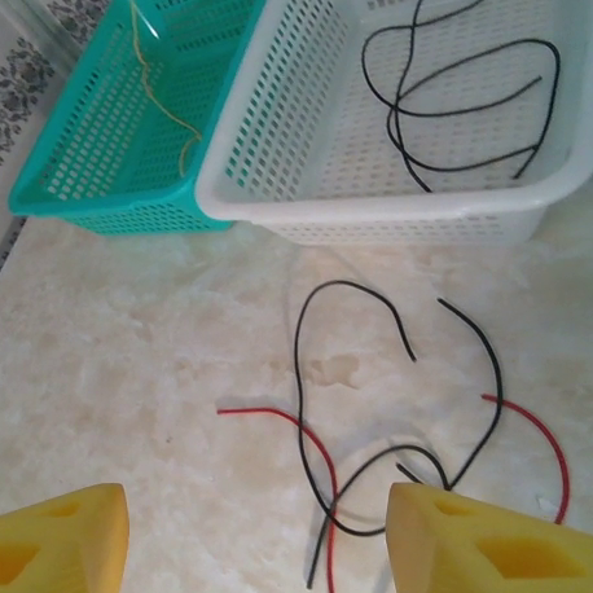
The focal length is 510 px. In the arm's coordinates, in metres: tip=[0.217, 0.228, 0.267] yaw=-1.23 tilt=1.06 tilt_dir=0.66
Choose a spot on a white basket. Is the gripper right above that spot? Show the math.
White basket: at (303, 165)
Spot straight below the gripper: (474, 575)
Error right in the picture ≈ -0.075 m
Error up in the picture ≈ 0.342 m
Picture right, in the arm's axes = (cos(yaw), sin(yaw)) = (cos(-1.23), sin(-1.23)) = (0.334, -0.942)
Picture up, in the arm's axes = (-sin(yaw), cos(yaw)) = (0.942, 0.334)
Move = error right · picture right + error up · picture up = -0.075 · (0.334, -0.942) + 0.342 · (0.942, 0.334) = (0.297, 0.185) m
Goal = tip + move = (0.217, 0.228) + (0.297, 0.185) = (0.514, 0.413) m
Distance to move = √(0.297² + 0.185²) = 0.350 m
Lined up (within 0.02 m)? 0.350 ≥ 0.02, so no
